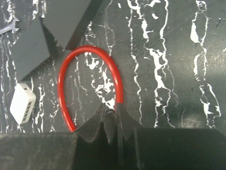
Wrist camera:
range to pixel [171, 96] = 22.6 centimetres
pixel [185, 6] camera distance = 20.8 centimetres
pixel [14, 75]/pixel [134, 100] closer to camera = pixel [134, 100]
